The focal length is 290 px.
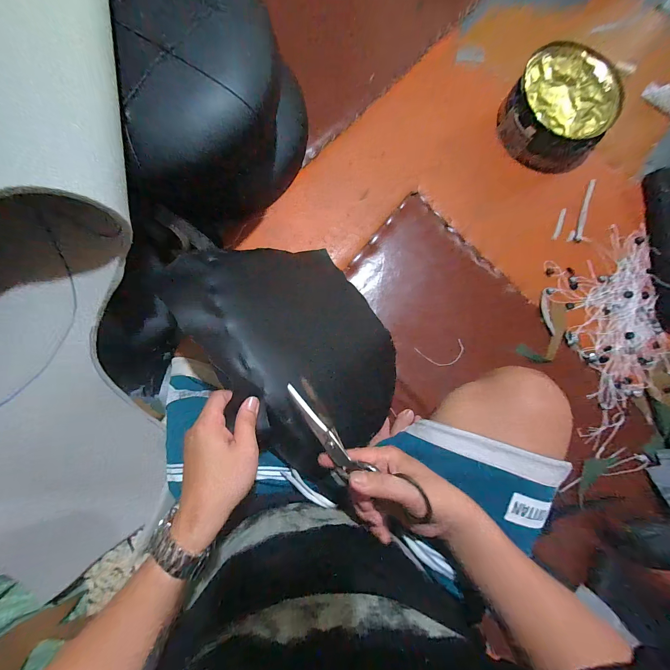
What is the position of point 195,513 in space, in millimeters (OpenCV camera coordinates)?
(-128, 164, 262)

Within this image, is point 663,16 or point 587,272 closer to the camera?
point 587,272

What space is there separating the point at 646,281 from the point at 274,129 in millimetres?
985

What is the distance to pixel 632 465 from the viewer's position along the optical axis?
2.227 ft

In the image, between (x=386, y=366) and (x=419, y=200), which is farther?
(x=419, y=200)

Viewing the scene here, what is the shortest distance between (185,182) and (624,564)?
4.295 ft

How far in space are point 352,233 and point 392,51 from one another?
18.80 inches

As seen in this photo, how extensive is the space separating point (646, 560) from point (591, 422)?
31.2cm

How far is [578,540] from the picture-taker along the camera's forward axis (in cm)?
66.8

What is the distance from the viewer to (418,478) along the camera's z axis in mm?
324

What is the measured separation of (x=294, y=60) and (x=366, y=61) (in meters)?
0.181

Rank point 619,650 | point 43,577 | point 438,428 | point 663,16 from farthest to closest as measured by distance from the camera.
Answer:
1. point 663,16
2. point 43,577
3. point 438,428
4. point 619,650

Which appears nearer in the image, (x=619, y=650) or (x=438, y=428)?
(x=619, y=650)

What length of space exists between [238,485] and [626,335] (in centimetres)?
95.6

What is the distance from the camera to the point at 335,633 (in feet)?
0.772

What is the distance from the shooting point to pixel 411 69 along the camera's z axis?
74.8cm

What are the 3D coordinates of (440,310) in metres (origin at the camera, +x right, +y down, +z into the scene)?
(0.265, -0.062, 0.716)

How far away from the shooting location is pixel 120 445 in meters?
0.577

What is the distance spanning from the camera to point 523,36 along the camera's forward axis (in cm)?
82.2

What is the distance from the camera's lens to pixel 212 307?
0.391 meters

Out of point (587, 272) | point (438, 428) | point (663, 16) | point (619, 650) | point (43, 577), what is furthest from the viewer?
point (663, 16)

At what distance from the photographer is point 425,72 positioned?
2.483ft

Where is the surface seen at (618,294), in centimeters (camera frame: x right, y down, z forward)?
(72.4, -10.5, 72.9)
